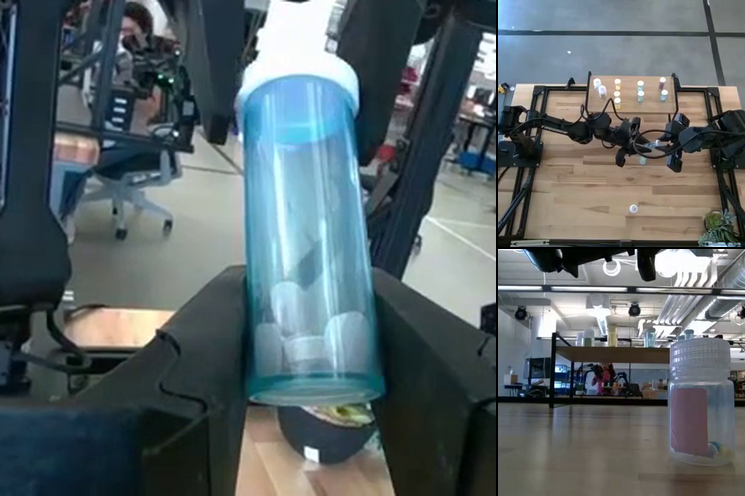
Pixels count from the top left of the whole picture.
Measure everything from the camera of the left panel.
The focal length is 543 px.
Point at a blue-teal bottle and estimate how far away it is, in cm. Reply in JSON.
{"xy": [301, 242], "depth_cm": 9.5}
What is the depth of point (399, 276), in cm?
55.8
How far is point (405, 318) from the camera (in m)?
0.081
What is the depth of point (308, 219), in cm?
9.7
